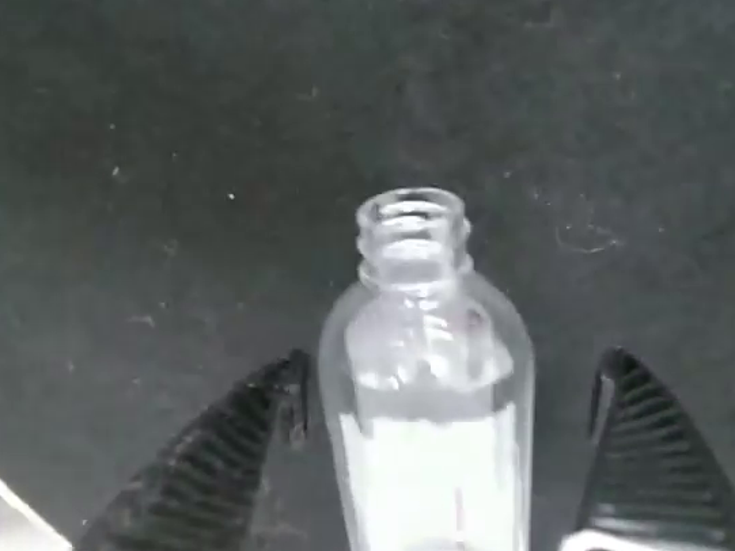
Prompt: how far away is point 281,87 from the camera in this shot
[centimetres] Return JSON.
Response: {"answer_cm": 10.9}

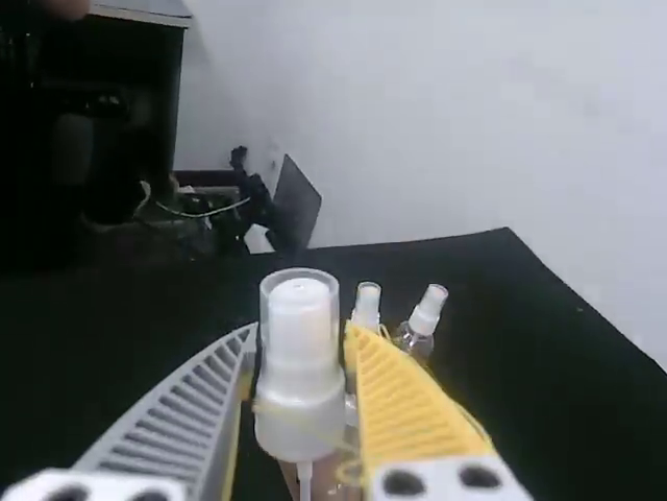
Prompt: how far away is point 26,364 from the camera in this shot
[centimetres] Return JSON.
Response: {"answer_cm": 41.0}

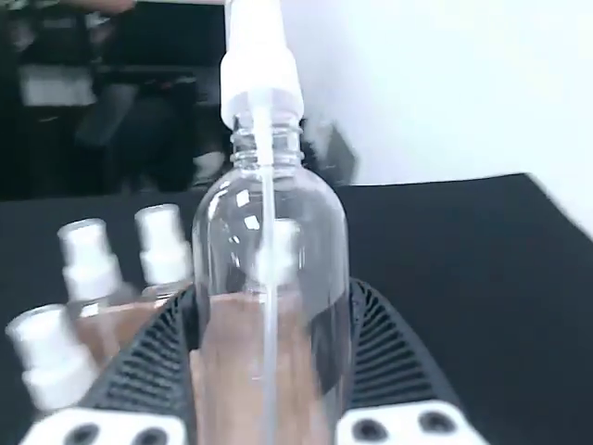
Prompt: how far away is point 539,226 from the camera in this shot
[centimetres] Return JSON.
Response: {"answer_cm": 44.3}

